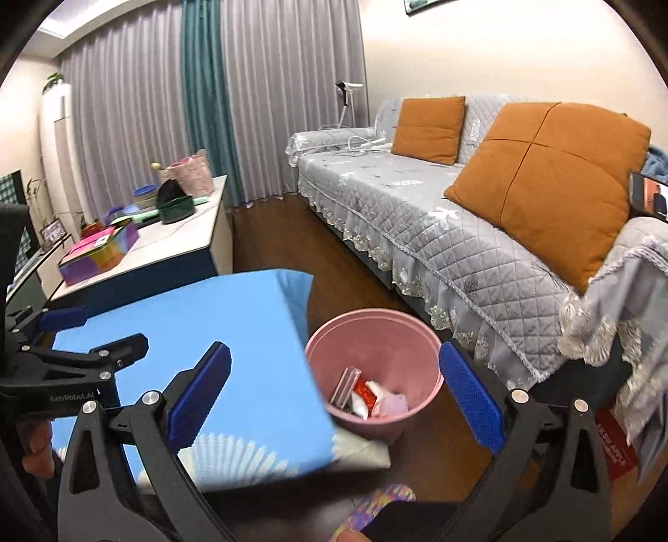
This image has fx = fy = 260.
The blue table at pixel (208, 329) has a depth from the camera of 45.0 centimetres.
From the look of it, the grey quilted sofa at pixel (438, 234) is 57.4 centimetres from the camera.
The surface at (286, 65) appears at a camera distance of 173.5 centimetres.
